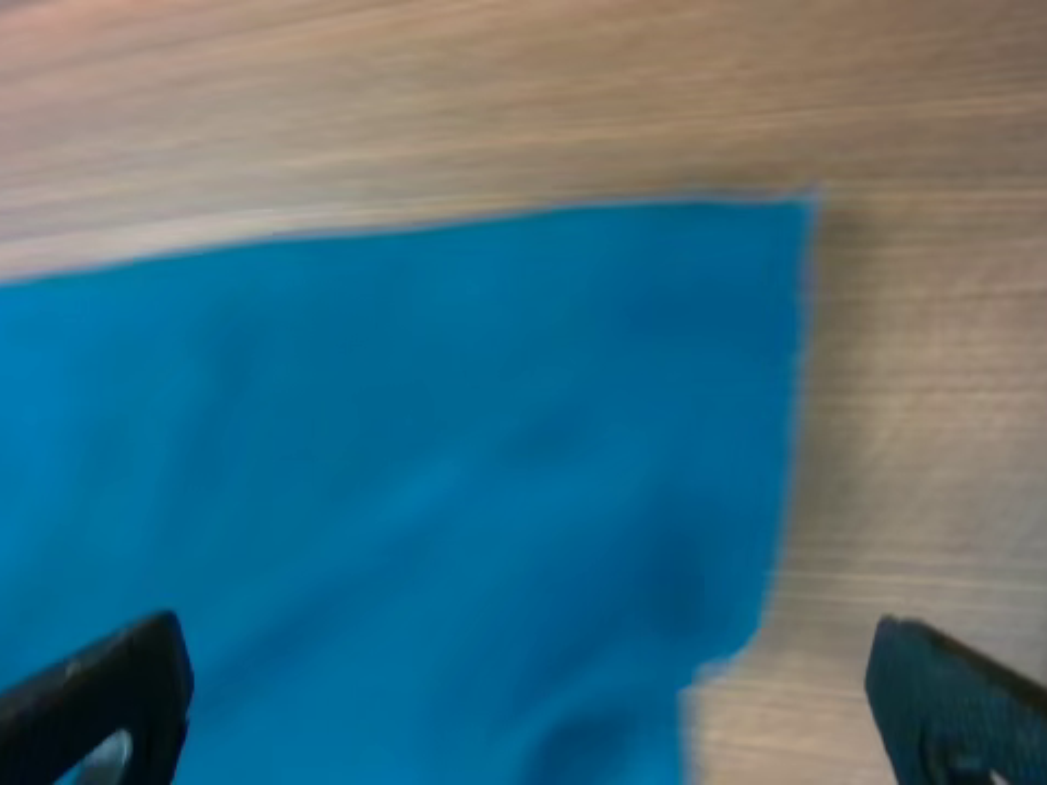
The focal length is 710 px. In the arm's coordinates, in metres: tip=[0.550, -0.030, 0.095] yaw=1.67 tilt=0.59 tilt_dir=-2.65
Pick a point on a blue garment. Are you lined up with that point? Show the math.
Blue garment: pixel (404, 448)
Where the gripper would land: (638, 563)
Offset right in the picture ≈ -0.068 m
Offset up in the picture ≈ 0.030 m
Picture right, in the arm's axes = (cos(yaw), sin(yaw)) = (cos(1.67), sin(1.67)) = (-0.099, 0.995)
Picture up, in the arm's axes = (-sin(yaw), cos(yaw)) = (-0.995, -0.099)
Move = offset right * picture right + offset up * picture up = -0.068 * (-0.099, 0.995) + 0.030 * (-0.995, -0.099) = (-0.023, -0.071) m
Goal = tip + move = (0.550, -0.030) + (-0.023, -0.071) = (0.527, -0.101) m
Length of the move = sqrt((-0.023)^2 + (-0.071)^2) = 0.075 m
Lined up (within 0.02 m)? 0.075 >= 0.02, so no
